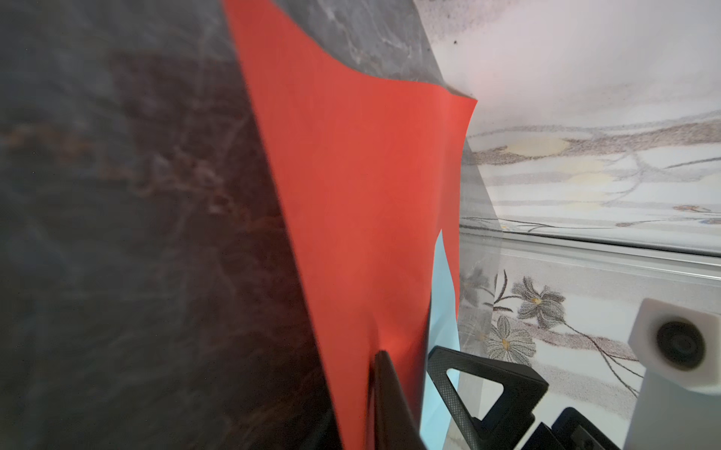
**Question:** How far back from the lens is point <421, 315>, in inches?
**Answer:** 5.4 inches

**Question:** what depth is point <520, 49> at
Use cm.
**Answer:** 13.5 centimetres

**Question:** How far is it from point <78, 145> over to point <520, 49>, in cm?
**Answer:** 17.6 centimetres

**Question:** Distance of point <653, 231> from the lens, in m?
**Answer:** 0.367 metres

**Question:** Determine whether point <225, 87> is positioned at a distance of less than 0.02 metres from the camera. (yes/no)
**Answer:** no

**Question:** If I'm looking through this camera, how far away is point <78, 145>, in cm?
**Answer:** 3.5 centimetres

